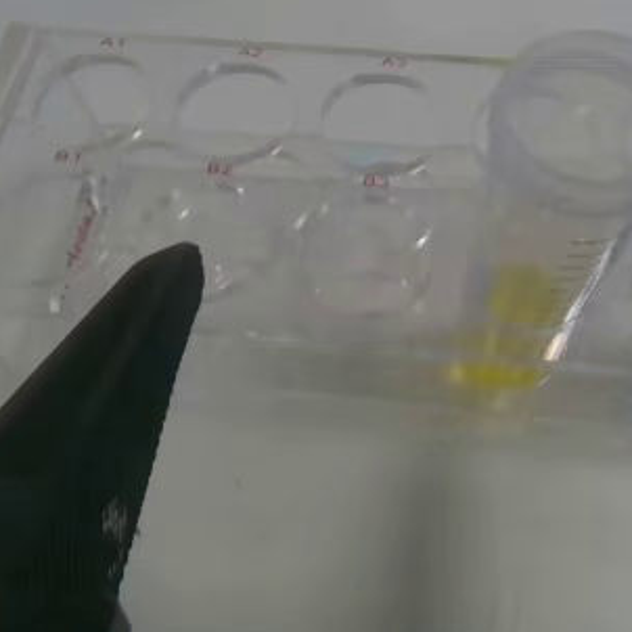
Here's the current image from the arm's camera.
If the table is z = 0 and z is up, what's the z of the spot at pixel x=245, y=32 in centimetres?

0.0 cm

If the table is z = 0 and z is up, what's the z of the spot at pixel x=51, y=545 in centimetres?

12.7 cm

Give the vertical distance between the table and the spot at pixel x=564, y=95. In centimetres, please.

11.6 cm

